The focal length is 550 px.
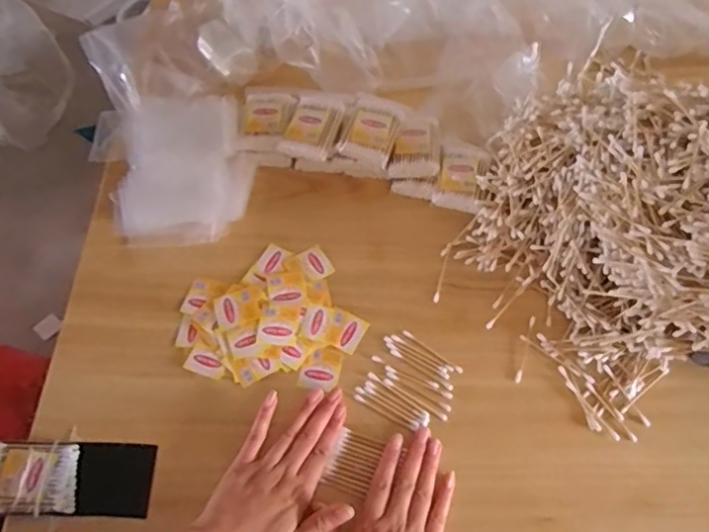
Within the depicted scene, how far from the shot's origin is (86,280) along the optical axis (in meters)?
0.62

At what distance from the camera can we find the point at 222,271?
0.61 meters

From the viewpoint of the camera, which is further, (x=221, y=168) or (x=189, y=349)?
(x=221, y=168)

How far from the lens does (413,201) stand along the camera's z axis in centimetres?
63.1

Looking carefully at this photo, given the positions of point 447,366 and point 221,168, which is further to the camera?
point 221,168

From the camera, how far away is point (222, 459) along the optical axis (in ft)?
1.75

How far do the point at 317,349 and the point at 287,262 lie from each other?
0.342 ft

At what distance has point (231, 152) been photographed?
641mm

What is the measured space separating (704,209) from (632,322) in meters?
0.13

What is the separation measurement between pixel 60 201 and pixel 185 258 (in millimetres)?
738

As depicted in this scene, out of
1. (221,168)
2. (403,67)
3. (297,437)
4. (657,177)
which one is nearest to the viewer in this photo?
(657,177)

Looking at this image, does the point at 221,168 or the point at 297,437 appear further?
the point at 221,168

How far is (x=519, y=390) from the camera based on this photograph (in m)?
0.54

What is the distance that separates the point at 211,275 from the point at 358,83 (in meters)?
0.29

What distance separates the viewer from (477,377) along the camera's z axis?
54.4cm

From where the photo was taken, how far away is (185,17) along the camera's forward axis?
2.336 ft

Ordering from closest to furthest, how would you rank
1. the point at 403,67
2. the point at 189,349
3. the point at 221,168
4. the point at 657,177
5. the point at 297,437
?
the point at 657,177 < the point at 297,437 < the point at 189,349 < the point at 221,168 < the point at 403,67

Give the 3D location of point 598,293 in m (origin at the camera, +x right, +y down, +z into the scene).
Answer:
(0.255, 0.028, 0.548)

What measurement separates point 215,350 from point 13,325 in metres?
0.78

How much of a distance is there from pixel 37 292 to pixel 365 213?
844mm

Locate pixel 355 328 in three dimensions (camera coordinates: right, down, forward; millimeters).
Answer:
(3, 65, 575)

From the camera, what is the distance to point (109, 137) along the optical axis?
648mm

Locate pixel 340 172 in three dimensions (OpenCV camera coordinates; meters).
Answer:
(-0.013, -0.108, 0.649)
